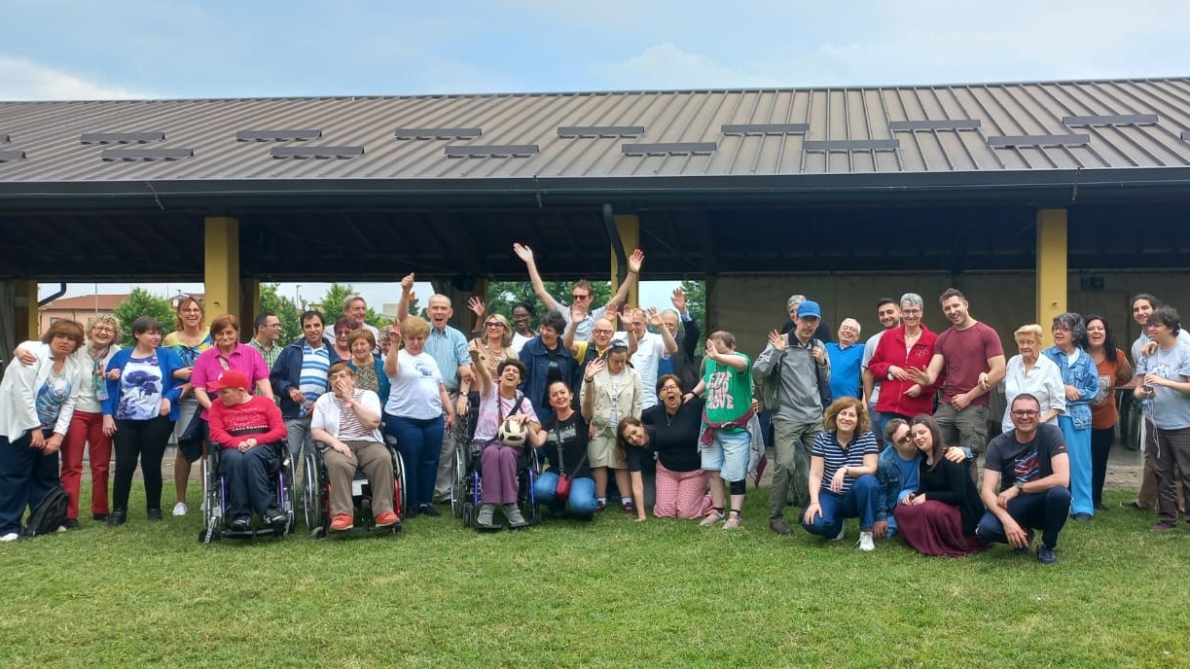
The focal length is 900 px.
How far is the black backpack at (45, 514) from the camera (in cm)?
538.3
